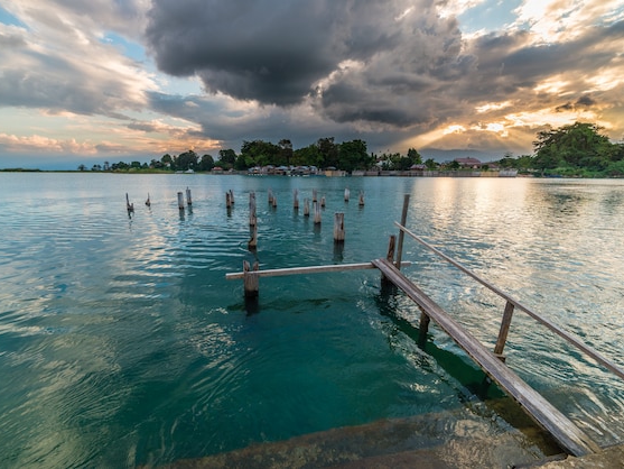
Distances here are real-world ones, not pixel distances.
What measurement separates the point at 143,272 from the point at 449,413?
13.1m

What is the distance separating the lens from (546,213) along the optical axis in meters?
32.5

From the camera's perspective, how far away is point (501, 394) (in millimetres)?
6345

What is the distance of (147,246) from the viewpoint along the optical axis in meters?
17.7

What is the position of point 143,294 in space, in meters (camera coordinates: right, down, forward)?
(-6.48, 2.31, 10.78)

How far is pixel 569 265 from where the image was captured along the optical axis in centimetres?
1513

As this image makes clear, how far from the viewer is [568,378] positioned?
23.0 ft

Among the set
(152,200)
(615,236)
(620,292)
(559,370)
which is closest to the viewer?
(559,370)

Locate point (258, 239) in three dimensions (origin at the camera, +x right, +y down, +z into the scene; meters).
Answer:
(-3.85, 0.37, 20.23)

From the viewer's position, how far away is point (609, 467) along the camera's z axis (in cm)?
365

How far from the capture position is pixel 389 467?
4198 mm

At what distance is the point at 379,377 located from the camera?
6877 mm

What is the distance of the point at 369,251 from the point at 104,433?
1482cm

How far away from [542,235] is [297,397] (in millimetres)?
23838

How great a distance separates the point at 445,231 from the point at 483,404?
1924 centimetres

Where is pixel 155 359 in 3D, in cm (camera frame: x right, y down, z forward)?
(-406, 323, 724)

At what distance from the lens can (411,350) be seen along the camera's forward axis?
803 centimetres

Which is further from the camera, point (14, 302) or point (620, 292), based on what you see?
point (620, 292)

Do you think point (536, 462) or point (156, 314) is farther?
point (156, 314)

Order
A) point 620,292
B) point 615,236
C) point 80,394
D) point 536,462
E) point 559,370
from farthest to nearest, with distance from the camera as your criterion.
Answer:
point 615,236 → point 620,292 → point 559,370 → point 80,394 → point 536,462

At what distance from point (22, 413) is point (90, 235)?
18.0 metres

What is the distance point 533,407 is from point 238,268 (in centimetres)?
1194

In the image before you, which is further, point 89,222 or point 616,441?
point 89,222
